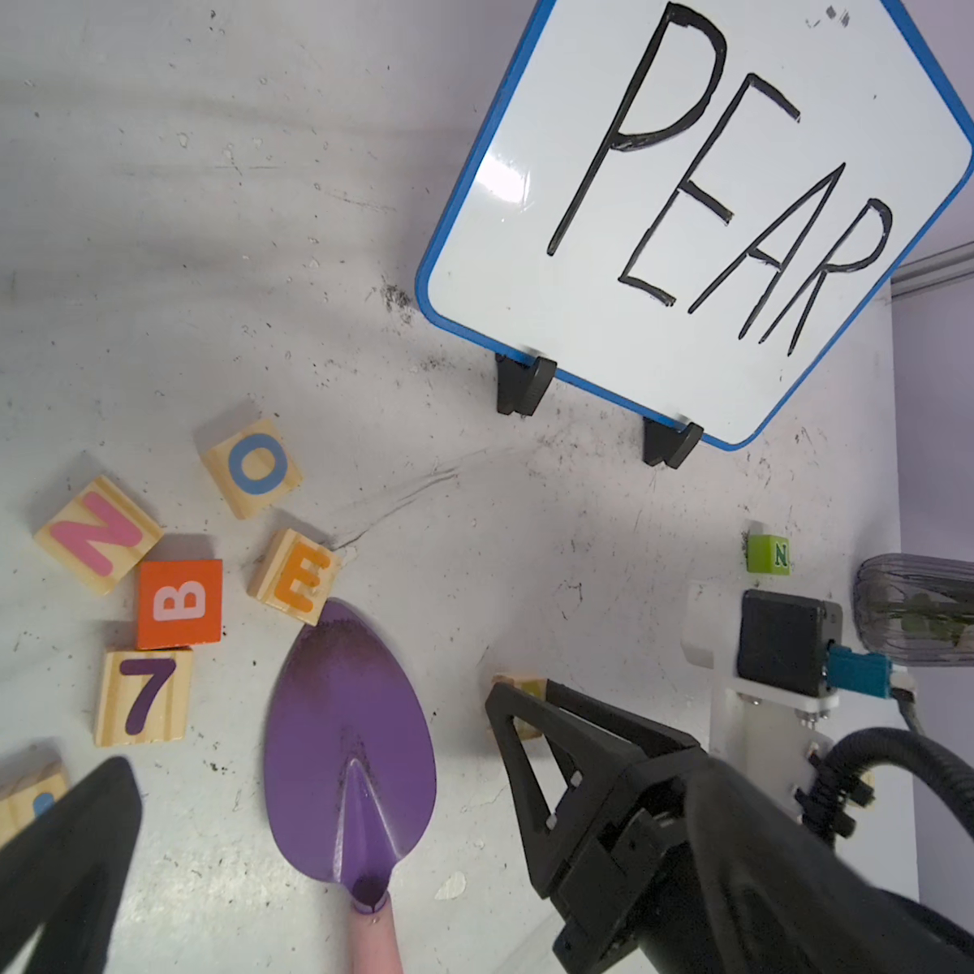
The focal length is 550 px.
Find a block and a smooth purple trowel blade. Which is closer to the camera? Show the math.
Block: pixel (101, 536), depth ≈ 19.3 cm
Smooth purple trowel blade: pixel (349, 745), depth ≈ 22.5 cm
Comparison: 19.3 < 22.5
Answer: block
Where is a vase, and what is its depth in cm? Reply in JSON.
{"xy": [939, 614], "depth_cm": 50.8}
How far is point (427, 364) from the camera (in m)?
0.294
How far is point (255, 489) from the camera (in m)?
0.223
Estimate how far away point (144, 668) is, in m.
0.196
